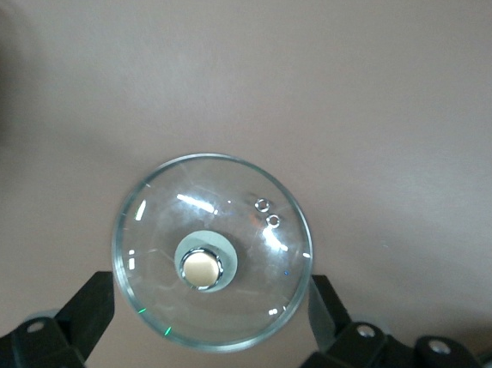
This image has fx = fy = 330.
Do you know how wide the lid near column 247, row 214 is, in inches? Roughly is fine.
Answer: 10 inches
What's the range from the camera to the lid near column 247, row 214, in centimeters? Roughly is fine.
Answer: 40 centimeters
